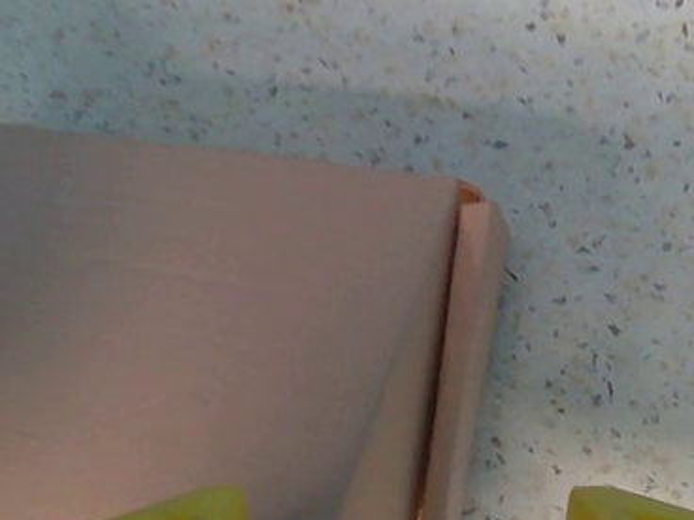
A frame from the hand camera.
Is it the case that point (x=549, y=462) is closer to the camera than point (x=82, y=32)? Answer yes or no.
yes
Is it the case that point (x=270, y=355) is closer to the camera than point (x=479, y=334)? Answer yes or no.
yes
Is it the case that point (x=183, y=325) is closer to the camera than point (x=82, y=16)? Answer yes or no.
yes
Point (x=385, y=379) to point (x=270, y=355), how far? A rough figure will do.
2 centimeters
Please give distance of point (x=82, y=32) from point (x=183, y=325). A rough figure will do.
14 centimeters
